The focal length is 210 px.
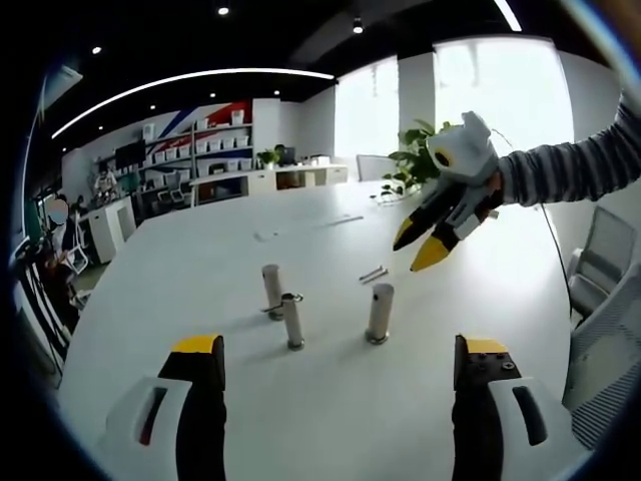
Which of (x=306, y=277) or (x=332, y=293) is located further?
(x=306, y=277)

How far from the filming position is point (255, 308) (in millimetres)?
253

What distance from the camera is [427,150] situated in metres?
0.737

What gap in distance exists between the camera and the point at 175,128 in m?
3.553

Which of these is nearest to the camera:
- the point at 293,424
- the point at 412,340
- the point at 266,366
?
the point at 293,424

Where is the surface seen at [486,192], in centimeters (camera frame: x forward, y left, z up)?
(20.0, -18.0, 6.2)

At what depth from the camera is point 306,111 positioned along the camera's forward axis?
16.011 ft

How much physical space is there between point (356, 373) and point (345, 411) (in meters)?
0.042

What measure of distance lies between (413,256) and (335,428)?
0.331 metres

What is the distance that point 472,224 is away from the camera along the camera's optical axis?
210 mm

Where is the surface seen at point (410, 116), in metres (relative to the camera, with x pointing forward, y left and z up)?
(2.432, -1.050, 1.784)

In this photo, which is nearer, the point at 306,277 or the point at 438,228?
the point at 438,228

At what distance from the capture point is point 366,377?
16.6 centimetres

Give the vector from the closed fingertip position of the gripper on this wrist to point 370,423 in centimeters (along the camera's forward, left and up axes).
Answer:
(0.7, -2.5, -8.2)

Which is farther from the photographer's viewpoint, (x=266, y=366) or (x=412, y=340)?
(x=412, y=340)

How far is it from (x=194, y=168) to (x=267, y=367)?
5169mm

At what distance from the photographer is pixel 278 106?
15.207 ft

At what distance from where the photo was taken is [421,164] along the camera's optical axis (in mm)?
746

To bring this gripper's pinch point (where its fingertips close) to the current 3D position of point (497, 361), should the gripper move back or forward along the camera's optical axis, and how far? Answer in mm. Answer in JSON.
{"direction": "back", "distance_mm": 51}

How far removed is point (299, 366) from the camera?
0.178 metres

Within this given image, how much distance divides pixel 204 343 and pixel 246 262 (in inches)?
11.76

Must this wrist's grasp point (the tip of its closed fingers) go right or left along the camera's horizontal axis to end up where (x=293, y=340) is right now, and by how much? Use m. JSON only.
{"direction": "left", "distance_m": 0.043}

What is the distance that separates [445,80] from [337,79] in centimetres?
267.8

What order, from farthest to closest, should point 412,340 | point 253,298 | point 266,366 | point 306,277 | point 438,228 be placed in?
1. point 306,277
2. point 253,298
3. point 438,228
4. point 412,340
5. point 266,366

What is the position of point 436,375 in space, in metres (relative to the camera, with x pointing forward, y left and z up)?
(0.159, -0.097, -0.124)

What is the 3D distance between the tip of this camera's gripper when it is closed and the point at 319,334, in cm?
11.2

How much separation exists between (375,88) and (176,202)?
14.866 ft
